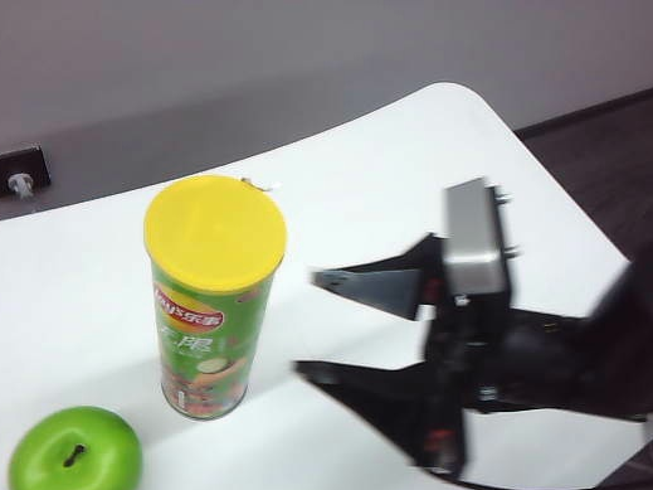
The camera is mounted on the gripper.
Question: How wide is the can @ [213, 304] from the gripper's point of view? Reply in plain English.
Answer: I'd put it at 0.061 metres.

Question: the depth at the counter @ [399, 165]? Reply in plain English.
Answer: The depth is 0.637 metres.

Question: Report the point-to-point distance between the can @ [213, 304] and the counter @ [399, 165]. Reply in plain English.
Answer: Straight line: 0.400 metres.

